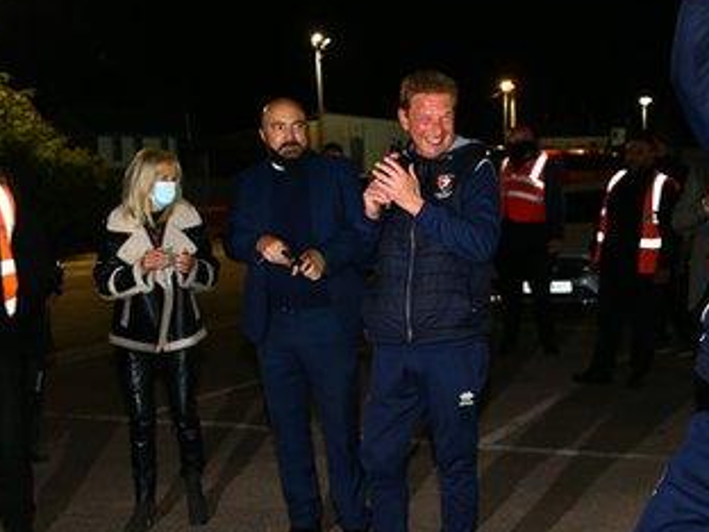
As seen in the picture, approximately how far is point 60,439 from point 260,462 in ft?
4.99

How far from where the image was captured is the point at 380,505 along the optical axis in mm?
4835

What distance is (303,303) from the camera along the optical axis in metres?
5.47

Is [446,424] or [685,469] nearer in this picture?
[685,469]

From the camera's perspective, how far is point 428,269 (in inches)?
187

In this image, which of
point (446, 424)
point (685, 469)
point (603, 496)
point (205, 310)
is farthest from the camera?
point (205, 310)

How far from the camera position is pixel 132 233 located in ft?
19.5

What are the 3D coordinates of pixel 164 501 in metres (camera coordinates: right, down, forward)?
(-1.00, 1.24, 6.59)

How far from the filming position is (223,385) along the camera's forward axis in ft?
32.6

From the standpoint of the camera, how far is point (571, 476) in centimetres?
685

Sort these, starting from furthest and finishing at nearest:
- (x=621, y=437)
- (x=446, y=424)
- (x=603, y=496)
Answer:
(x=621, y=437)
(x=603, y=496)
(x=446, y=424)

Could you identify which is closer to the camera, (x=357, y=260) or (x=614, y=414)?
(x=357, y=260)

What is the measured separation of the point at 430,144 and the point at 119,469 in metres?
3.43

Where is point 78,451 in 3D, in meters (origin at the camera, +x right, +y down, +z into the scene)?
(-1.72, 1.16, 7.79)

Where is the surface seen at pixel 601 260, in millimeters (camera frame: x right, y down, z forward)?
(1887, -42, 9734)

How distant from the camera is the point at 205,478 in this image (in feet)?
23.2

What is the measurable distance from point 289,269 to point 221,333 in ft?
24.7

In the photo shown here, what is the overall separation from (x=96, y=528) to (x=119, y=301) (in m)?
1.14

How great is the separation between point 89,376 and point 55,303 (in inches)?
238

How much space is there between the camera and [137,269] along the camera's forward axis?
19.4 feet

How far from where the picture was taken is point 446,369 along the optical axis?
4.71m

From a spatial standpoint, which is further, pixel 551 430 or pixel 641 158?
pixel 641 158

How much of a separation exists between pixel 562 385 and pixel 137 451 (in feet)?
14.3
